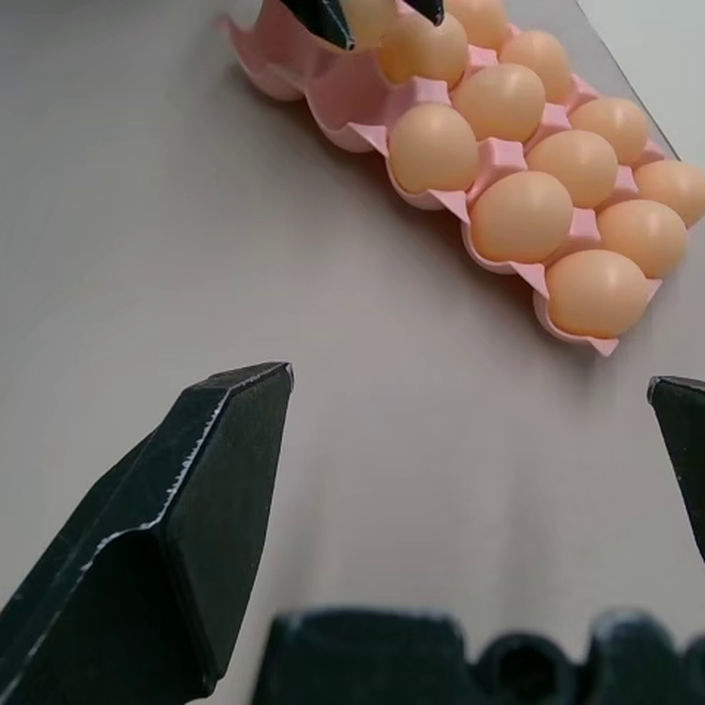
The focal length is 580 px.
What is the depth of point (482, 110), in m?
0.27
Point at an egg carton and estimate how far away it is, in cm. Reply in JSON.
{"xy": [356, 135], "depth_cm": 24.5}
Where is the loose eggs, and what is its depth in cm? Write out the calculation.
Location: (522, 215)
Edge pixels: (470, 212), (571, 220)
Size in the image = sqrt((571 - 470)^2 + (220 - 212)^2) = 101 px
Physical size ≈ 4.3 cm
Depth = focal length * physical size / size in the image = 580 * 4.3 / 101 = 24.7 cm
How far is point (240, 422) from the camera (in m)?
0.08
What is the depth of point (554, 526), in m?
0.22
